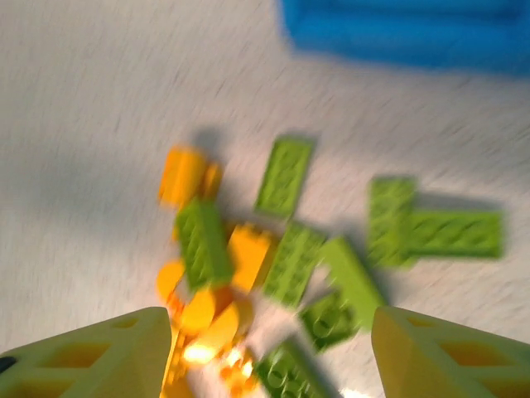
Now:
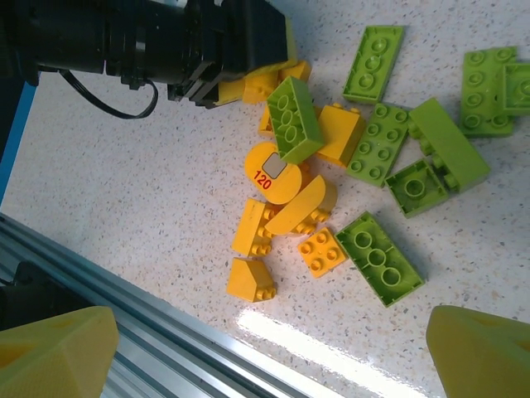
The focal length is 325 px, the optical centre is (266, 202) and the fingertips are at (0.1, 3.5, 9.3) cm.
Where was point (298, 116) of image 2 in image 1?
[204, 249]
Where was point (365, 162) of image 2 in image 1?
[279, 285]
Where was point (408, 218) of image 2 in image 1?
[319, 352]
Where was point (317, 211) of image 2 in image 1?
[233, 340]
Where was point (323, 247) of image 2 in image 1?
[241, 375]
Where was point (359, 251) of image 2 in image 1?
[274, 388]
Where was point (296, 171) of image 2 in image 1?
[208, 297]
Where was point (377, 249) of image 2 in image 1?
[290, 383]
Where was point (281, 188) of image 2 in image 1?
[194, 315]
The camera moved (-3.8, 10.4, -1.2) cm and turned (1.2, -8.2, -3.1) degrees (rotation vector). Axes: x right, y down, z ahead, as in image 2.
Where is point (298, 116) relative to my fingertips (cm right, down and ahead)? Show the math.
Match in image 1: (204, 249)
Lens distortion: small
Without the rotation = (204, 249) rotated by (-1.2, 8.2, 3.1) degrees = (249, 253)
Disparity in y = 253 - 116 = 137 px
Pixels from centre = 253 - 202 = 51 px
Depth = (focal length × move down - pixels from centre × move ahead) / disparity = (325 × 10.4 - 51 × (-1.2)) / 137 = (3380 - (-61.2)) / 137 = 3441.2 / 137 = 25.1 cm
Right of the camera = (x - centre x) × depth / focal length = (298 - 266) × 25.1 / 325 = 2.5 cm
Down from the camera = (y - centre y) × depth / focal length = (116 - 202) × 25.1 / 325 = -6.6 cm
From the fingertips = (right, down, depth) - fingertips = (2.5, -6.6, 25.1) - (0.1, 3.5, 9.3) = (2.4, -10.1, 15.8) cm
Between the fingers? no
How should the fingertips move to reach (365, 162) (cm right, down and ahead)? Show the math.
Match in image 1: (279, 285)
Lens distortion: small
Without the rotation = (279, 285) rotated by (-1.2, 8.2, 3.1) degrees = (322, 295)
Disparity in y = 295 - 162 = 133 px
Pixels from centre = 295 - 202 = 93 px
Depth = (focal length × move down - pixels from centre × move ahead) / disparity = (325 × 10.4 - 93 × (-1.2)) / 133 = (3380 - (-111.6)) / 133 = 3491.6 / 133 = 26.3 cm
Right of the camera = (x - centre x) × depth / focal length = (365 - 266) × 26.3 / 325 = 8.0 cm
Down from the camera = (y - centre y) × depth / focal length = (162 - 202) × 26.3 / 325 = -3.2 cm
From the fingertips = (right, down, depth) - fingertips = (8.0, -3.2, 26.3) - (0.1, 3.5, 9.3) = (7.9, -6.7, 17.0) cm
Between the fingers? no
